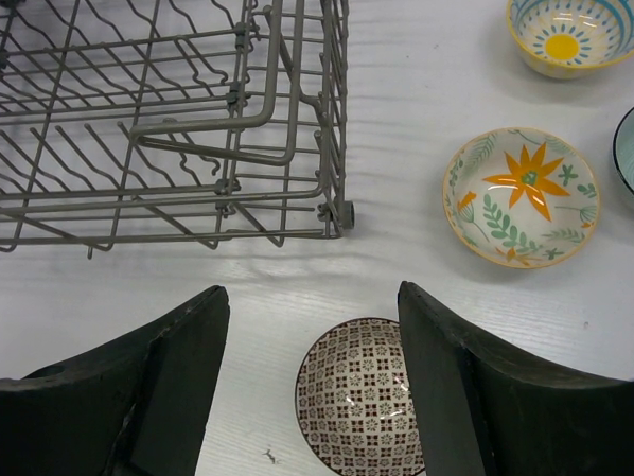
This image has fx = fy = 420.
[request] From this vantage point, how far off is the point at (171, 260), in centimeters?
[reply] Close to 42.9 cm.
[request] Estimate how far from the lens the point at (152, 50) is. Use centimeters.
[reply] 47.3 cm.
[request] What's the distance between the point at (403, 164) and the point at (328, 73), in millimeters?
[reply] I'd say 170 mm.
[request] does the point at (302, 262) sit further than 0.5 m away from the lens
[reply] No
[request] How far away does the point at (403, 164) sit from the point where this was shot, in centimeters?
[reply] The camera is 41.2 cm from the point at (403, 164).
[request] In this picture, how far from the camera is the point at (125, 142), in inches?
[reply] Looks like 17.6 in.
